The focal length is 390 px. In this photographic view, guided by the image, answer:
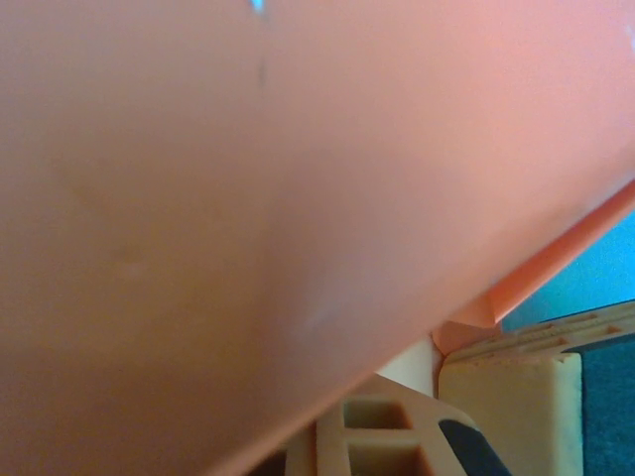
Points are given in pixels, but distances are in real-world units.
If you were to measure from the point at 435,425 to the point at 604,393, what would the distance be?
4.1 centimetres

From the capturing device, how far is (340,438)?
0.06 metres

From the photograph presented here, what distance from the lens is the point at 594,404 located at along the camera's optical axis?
0.08 metres

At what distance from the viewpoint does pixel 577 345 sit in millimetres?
83

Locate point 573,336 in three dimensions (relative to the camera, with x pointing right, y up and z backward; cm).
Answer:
(6.2, -2.4, -9.1)

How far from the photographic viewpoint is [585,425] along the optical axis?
77mm

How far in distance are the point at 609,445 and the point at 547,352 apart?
19mm

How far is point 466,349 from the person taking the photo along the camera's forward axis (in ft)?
0.37

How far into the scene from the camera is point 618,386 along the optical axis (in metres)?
0.07

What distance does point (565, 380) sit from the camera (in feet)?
0.26

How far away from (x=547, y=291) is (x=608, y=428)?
0.08 metres

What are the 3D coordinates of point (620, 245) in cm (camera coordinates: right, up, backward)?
(13.4, -0.4, -16.6)

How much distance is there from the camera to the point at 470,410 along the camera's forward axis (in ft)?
0.32

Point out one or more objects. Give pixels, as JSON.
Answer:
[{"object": "orange sheet", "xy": [249, 198]}]
